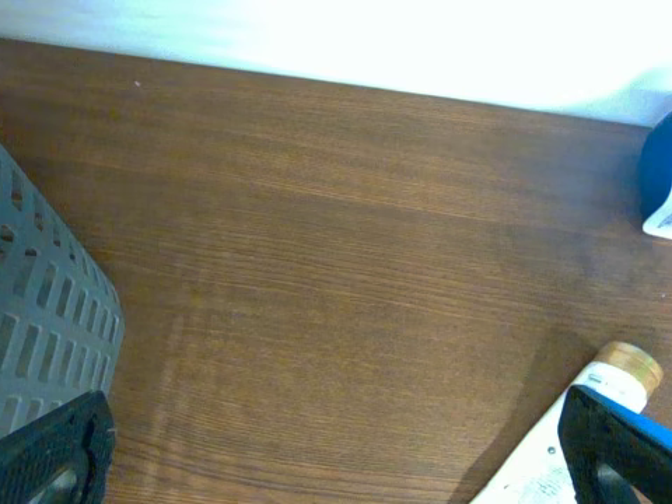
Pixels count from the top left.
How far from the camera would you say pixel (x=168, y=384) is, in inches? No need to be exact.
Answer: It's about 16 inches away.
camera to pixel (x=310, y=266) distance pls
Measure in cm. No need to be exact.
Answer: Roughly 44 centimeters.
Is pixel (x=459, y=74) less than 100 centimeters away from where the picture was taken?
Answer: Yes
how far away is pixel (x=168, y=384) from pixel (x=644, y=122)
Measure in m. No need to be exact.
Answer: It comes to 0.57 meters.
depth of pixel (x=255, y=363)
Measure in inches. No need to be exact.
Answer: 16 inches or so.
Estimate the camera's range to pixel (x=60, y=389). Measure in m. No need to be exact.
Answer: It's 0.28 meters away.
